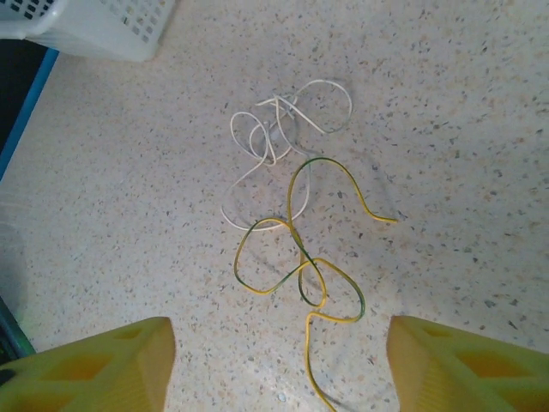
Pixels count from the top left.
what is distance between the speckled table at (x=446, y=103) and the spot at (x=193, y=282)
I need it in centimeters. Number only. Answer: 20.8
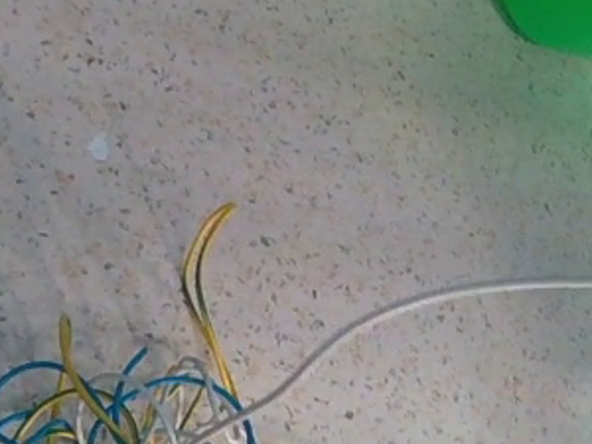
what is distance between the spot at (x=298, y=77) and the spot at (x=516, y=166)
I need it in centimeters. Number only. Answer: 14.1
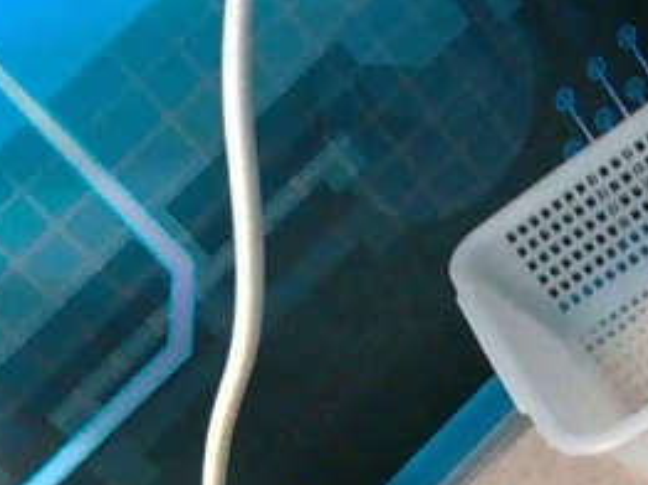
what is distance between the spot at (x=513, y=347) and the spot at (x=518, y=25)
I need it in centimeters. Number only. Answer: 25.3
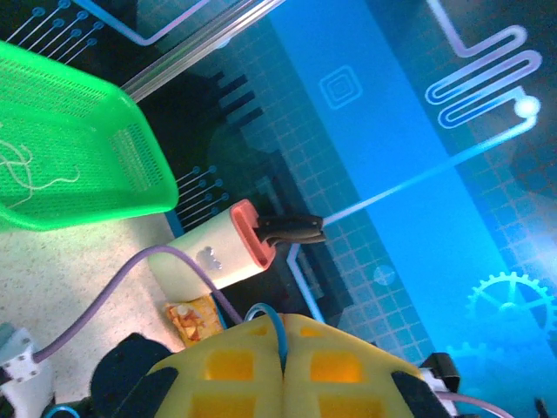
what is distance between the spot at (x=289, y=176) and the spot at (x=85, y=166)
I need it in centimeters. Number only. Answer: 40.3
